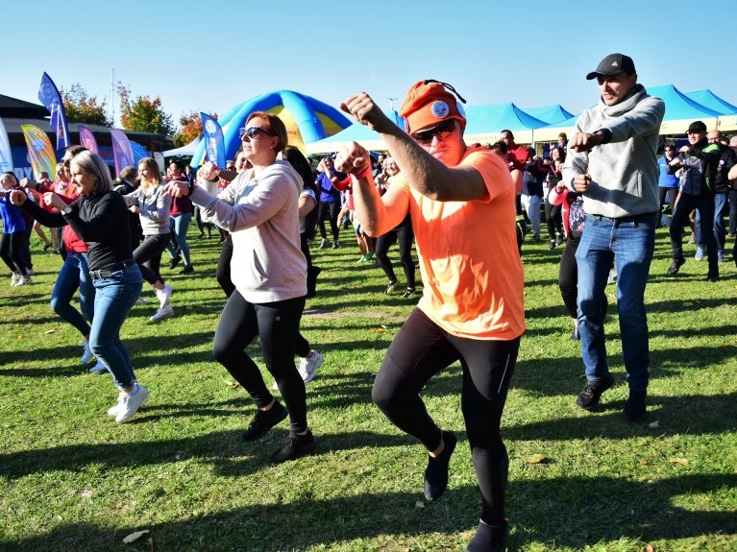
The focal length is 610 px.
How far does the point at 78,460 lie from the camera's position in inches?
163

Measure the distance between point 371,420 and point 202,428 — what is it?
1.27 m

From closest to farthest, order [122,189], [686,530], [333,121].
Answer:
[686,530] < [122,189] < [333,121]

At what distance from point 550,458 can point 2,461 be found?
365 cm

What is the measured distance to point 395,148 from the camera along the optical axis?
206cm

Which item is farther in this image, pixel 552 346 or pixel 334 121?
pixel 334 121

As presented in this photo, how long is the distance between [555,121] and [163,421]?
25252 millimetres

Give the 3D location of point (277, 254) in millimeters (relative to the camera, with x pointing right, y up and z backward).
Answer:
(-551, 128, -3696)

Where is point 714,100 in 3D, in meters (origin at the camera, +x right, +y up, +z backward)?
(12.19, 6.20, -21.94)

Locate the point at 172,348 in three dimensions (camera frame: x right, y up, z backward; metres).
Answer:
(-2.24, -0.82, -6.97)

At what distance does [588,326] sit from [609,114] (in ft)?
4.87

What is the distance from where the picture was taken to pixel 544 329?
6.92 metres

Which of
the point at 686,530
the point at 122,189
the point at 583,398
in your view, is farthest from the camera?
the point at 122,189

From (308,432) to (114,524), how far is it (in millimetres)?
1275

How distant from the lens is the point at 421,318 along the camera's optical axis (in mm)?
2969

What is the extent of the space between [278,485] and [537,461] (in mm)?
1573

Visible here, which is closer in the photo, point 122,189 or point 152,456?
point 152,456

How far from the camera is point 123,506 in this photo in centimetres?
350

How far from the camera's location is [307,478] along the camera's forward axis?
12.2 feet

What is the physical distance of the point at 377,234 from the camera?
2.76 metres

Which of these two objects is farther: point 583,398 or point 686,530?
point 583,398

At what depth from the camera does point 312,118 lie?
90.0 feet

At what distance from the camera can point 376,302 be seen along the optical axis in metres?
8.89
